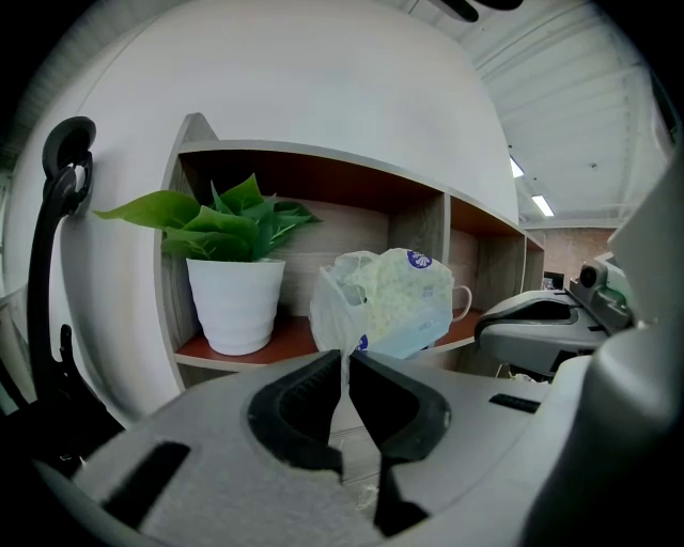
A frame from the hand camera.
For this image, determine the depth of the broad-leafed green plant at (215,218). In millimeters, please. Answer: 78mm.
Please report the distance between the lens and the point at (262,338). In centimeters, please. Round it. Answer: 16cm.
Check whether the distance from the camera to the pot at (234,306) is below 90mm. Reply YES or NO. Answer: NO.
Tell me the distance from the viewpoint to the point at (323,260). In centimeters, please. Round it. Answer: 27cm.
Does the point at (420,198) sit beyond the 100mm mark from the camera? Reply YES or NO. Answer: YES.
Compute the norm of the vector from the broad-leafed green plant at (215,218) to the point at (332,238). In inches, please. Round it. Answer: 8in.
